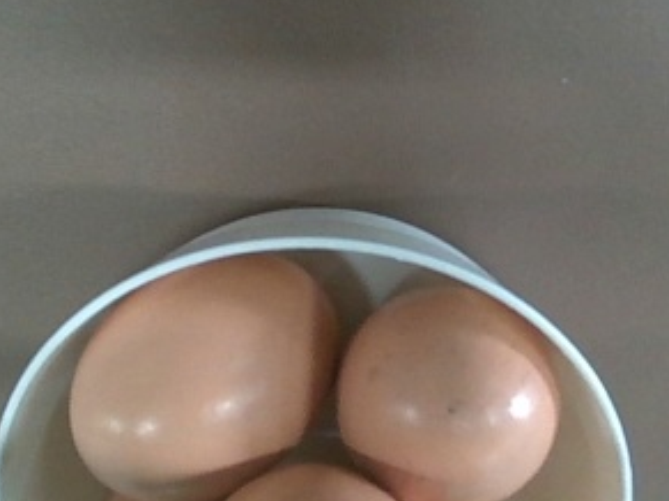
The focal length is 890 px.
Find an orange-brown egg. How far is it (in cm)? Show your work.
Pixel: (447, 389)
Opposite edges: (339, 398), (557, 398)
Size in the image = 557 − 339 = 218 px
Real size ≈ 3.9 cm
Depth = focal length × real size / size in the image = 890 × 3.9 / 218 = 15.9 cm
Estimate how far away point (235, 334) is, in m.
0.153
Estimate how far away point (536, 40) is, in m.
0.175
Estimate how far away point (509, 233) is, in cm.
19.2
